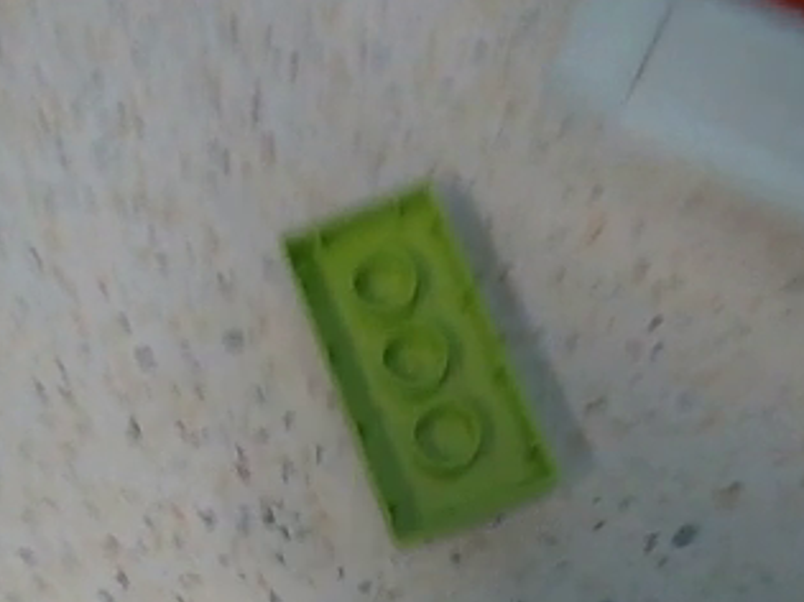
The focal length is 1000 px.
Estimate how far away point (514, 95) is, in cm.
20.9
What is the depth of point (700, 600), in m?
0.181
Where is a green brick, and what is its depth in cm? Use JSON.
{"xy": [453, 450], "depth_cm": 18.4}
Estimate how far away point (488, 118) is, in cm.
20.9
